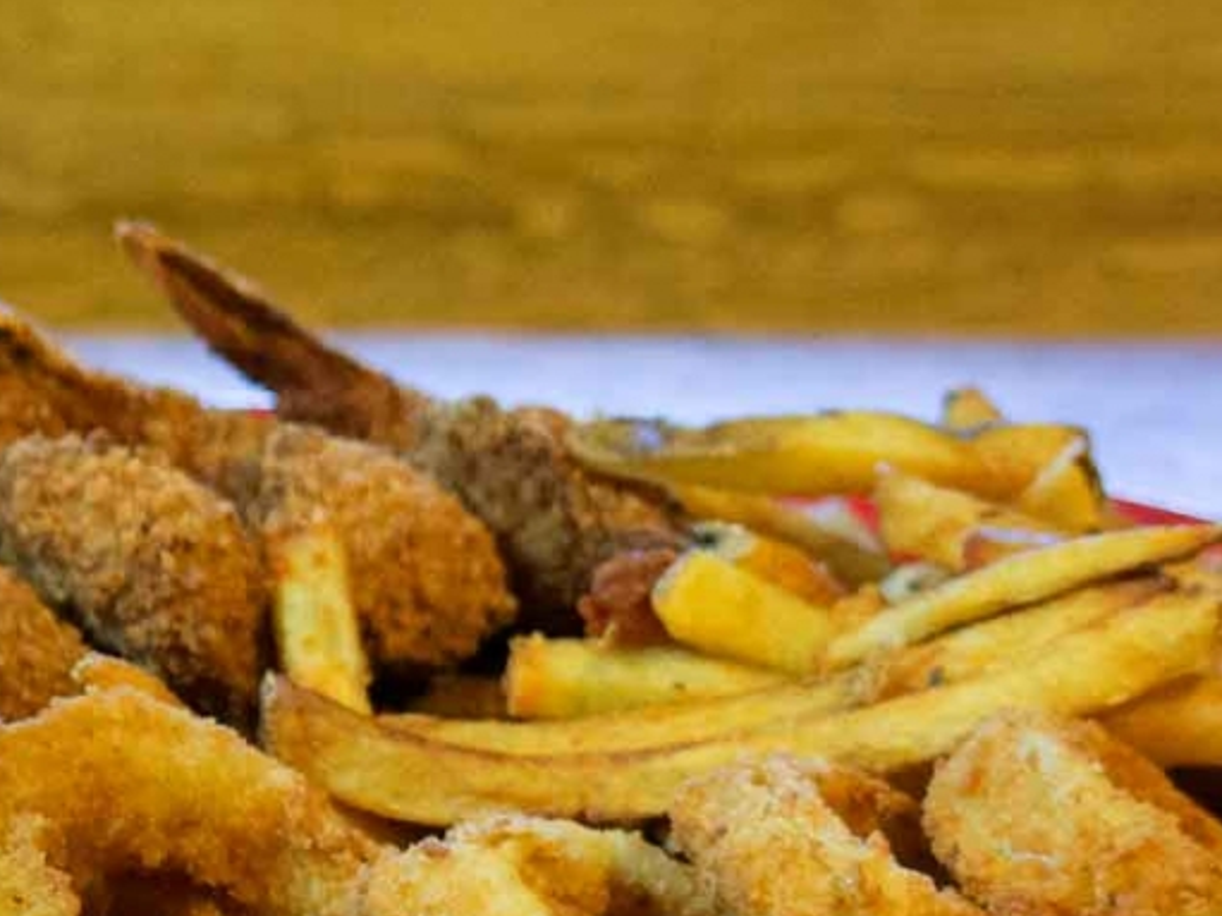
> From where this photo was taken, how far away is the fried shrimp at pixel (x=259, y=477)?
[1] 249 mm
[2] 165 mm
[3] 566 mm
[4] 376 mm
[3]
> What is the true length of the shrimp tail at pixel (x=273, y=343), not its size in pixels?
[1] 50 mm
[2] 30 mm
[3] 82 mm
[1]
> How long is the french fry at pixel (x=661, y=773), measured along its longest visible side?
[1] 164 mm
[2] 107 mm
[2]
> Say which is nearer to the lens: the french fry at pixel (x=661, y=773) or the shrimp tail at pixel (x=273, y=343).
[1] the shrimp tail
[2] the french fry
[2]
